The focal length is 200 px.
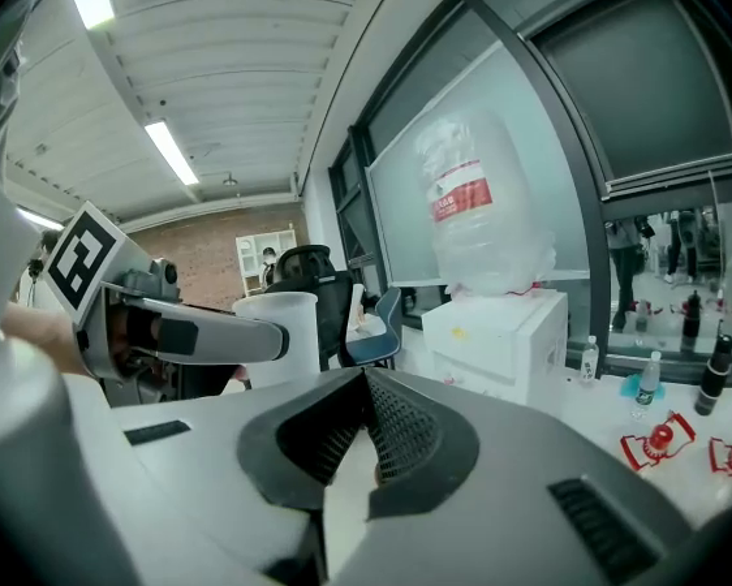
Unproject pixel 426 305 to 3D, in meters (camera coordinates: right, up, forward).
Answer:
(0.625, -0.132, 1.977)

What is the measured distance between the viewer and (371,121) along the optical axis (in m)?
1.636

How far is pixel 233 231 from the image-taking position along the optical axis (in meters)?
2.914

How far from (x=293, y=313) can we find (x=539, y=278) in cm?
48.6

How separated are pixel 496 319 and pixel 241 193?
395.4 cm

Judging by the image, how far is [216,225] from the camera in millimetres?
2793

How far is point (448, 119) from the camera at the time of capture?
326mm

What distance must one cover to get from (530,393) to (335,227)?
9.158ft

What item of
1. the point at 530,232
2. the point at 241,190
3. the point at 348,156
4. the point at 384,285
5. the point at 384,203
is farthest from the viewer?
the point at 241,190

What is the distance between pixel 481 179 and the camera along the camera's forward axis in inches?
12.89

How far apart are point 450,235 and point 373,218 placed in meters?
1.618

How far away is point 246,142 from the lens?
184.4cm

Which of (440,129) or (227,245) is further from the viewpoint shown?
(227,245)

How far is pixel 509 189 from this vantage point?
31.2 centimetres

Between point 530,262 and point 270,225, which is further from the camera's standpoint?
point 270,225

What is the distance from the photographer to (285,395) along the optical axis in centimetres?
7.4

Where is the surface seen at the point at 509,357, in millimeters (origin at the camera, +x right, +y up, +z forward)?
(265, -124, 309)

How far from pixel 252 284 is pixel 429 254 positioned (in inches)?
113.11

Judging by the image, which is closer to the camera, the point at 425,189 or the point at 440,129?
the point at 440,129

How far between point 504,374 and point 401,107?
6.400 feet

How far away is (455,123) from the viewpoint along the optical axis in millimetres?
320

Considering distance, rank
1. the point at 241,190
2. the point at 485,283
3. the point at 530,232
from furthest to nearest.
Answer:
1. the point at 241,190
2. the point at 485,283
3. the point at 530,232

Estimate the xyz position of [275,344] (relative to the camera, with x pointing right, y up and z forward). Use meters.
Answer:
(-0.057, -0.033, 0.117)
